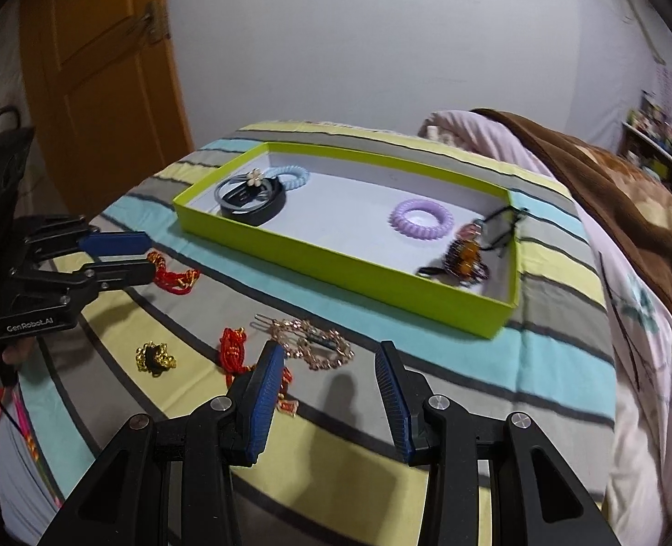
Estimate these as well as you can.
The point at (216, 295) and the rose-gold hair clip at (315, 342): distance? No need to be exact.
0.08 m.
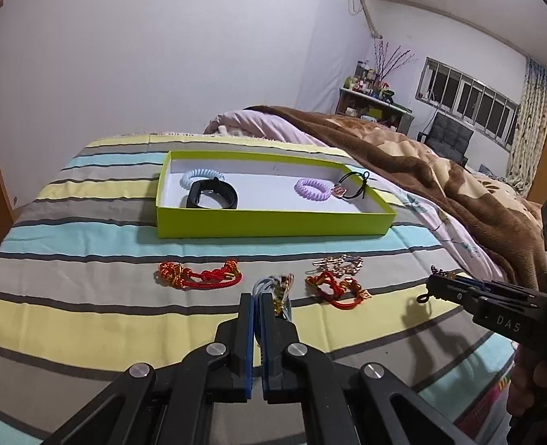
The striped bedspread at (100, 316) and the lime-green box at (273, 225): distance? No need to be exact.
0.18 m.
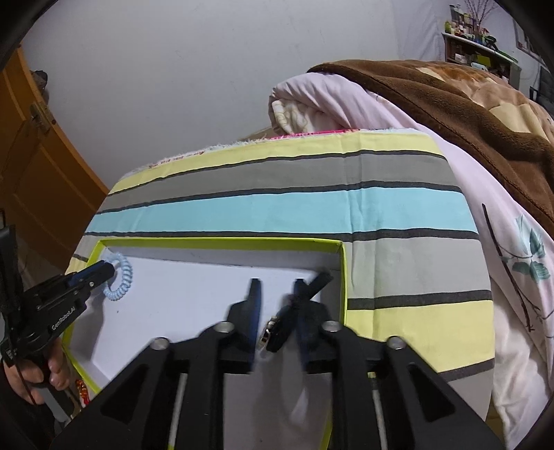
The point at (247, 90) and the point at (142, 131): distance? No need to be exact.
0.64 m.
